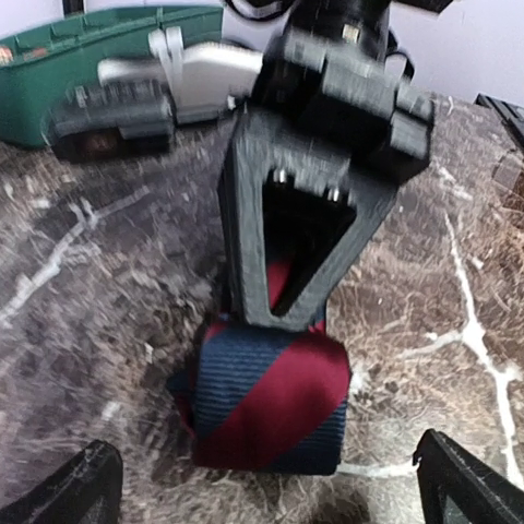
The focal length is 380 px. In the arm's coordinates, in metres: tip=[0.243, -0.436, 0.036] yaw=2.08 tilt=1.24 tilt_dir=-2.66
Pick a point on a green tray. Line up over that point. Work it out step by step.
Green tray: pixel (2, 103)
Spot straight below the gripper: (270, 462)
Gap right in the picture ≈ -0.223 m
Gap up in the picture ≈ 0.243 m
Picture right, in the arm's axes = (cos(yaw), sin(yaw)) = (cos(2.08), sin(2.08)) = (-0.487, 0.873)
Picture up, in the arm's axes = (-sin(yaw), cos(yaw)) = (-0.873, -0.487)
Move = gap right × picture right + gap up × picture up = -0.223 × (-0.487, 0.873) + 0.243 × (-0.873, -0.487) = (-0.104, -0.313) m
Target = tip + move = (0.243, -0.436) + (-0.104, -0.313) = (0.139, -0.749) m
Length of the move = √((-0.104)² + (-0.313)²) = 0.330 m
Lined up before the move (within 0.02 m)? 0.330 ≥ 0.02, so no
